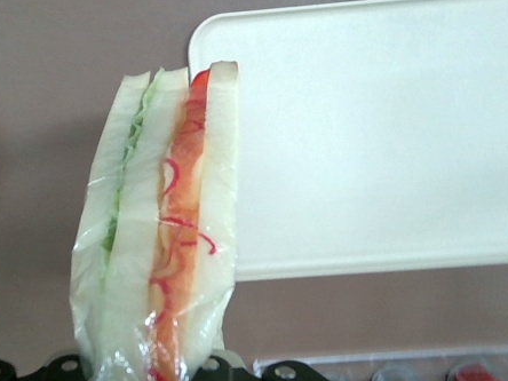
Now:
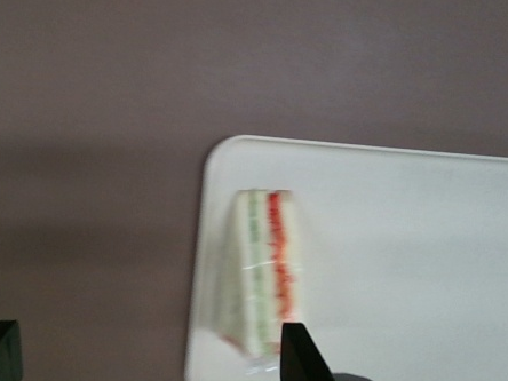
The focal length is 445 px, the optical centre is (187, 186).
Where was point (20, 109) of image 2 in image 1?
[8, 30]
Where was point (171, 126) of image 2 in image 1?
[149, 19]
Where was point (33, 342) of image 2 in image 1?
[65, 247]
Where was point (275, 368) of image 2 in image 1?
[290, 242]
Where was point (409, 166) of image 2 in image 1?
[395, 16]
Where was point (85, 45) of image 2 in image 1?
out of view
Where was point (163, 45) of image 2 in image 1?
out of view
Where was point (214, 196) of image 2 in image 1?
hidden
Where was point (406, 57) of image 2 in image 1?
out of view
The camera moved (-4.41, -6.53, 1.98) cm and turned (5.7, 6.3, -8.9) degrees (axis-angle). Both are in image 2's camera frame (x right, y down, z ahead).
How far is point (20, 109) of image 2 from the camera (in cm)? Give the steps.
Match in image 1: (8, 30)
Lens distortion: small
Without the rotation = (8, 30) rotated by (-5.7, -6.3, 8.9) degrees = (-20, 42)
Disparity in y = 42 − 109 = -67 px
Pixels from centre = 42 − 186 = -144 px
Depth = (focal length × move down − pixels from centre × move ahead) / disparity = (445 × (-6.53) − (-144) × 1.98) / (-67) = (-2905.85 − (-285.12)) / (-67) = -2620.73 / (-67) = 39.1 cm
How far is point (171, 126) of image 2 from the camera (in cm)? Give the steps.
Match in image 1: (149, 19)
Lens distortion: small
Without the rotation = (149, 19) rotated by (-5.7, -6.3, 8.9) degrees = (124, 59)
Disparity in y = 59 − 126 = -67 px
Pixels from centre = 59 − 186 = -127 px
Depth = (focal length × move down − pixels from centre × move ahead) / disparity = (445 × (-6.53) − (-127) × 1.98) / (-67) = (-2905.85 − (-251.46)) / (-67) = -2654.39 / (-67) = 39.6 cm
